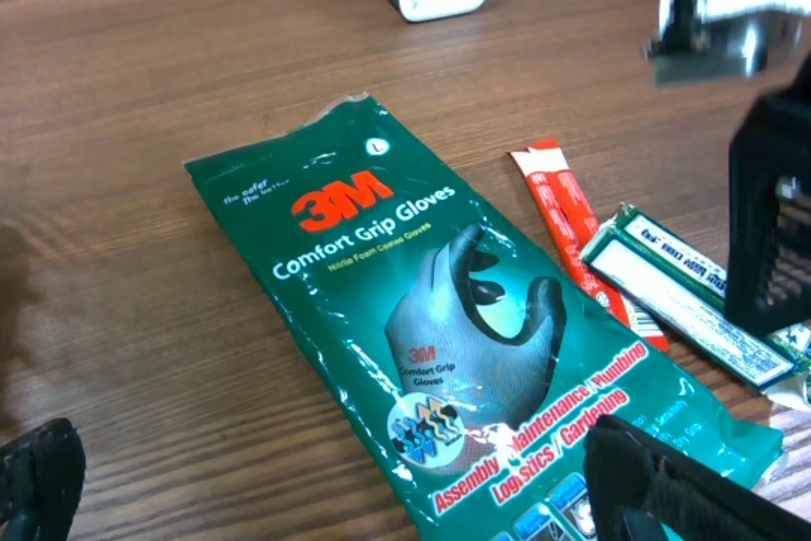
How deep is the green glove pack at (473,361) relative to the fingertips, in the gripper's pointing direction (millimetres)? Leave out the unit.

106

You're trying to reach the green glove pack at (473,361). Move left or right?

right

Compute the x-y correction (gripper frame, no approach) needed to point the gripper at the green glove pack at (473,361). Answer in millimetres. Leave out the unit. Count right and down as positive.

61, 59

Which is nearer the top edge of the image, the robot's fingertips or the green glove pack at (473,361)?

the green glove pack at (473,361)

